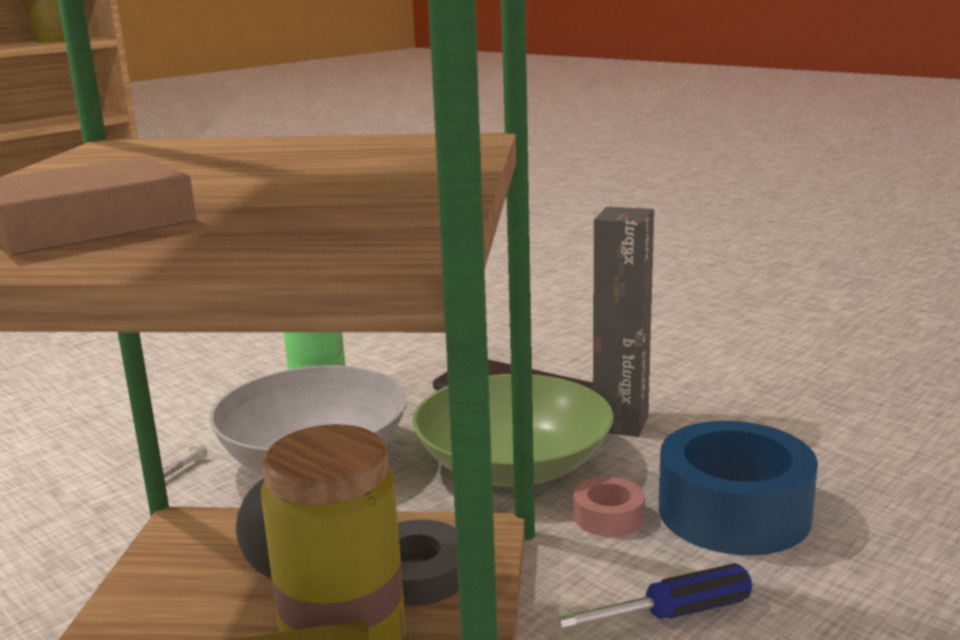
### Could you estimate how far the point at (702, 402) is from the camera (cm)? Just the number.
89.4

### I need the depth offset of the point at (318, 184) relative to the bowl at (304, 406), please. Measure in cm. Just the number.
-38.1

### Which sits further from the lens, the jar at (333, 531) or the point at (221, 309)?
jar at (333, 531)

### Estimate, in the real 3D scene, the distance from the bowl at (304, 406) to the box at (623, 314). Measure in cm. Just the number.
29.1

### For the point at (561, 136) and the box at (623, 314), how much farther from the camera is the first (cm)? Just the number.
138.5

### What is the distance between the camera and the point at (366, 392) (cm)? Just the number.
85.4

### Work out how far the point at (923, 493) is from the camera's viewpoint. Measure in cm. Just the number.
73.5

